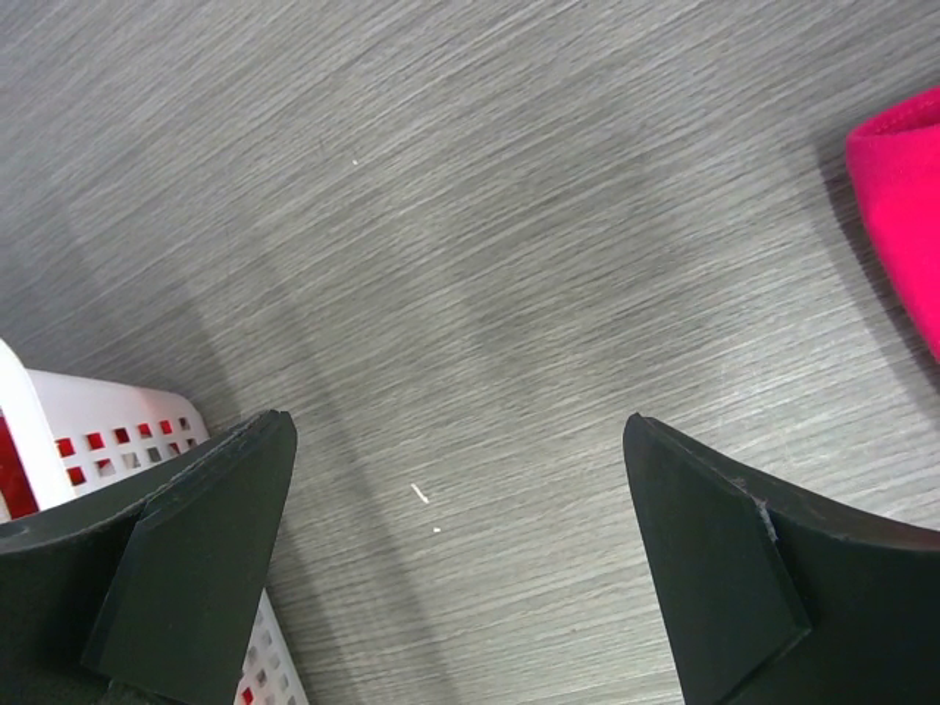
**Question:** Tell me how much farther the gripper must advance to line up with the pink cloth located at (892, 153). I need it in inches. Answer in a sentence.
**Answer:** The axial distance from the jaws to the pink cloth is 2.5 in.

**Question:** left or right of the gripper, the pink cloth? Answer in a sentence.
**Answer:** To line up with the pink cloth, the gripper must shift right.

